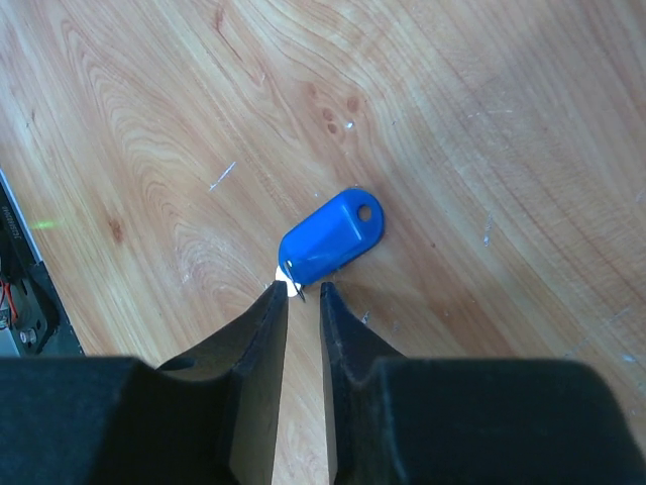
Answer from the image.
Please tell me whether point (263, 57) or point (423, 340) is farther from the camera. Reply in plain English. Point (263, 57) sits farther back.
Please tell me whether point (365, 346) or point (188, 80) is farther from the camera. Reply in plain English. Point (188, 80) sits farther back.
Please tell me whether point (310, 384) or point (463, 46) is farther from the camera. Reply in plain English. Point (310, 384) sits farther back.
Quick sanity check: point (207, 315) more than 40 centimetres out from the camera? Yes or no? No
